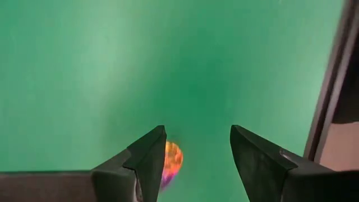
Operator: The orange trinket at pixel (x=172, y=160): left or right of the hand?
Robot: Confirmed: left.
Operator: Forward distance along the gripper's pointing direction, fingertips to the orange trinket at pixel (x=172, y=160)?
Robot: About 25mm along the axis.
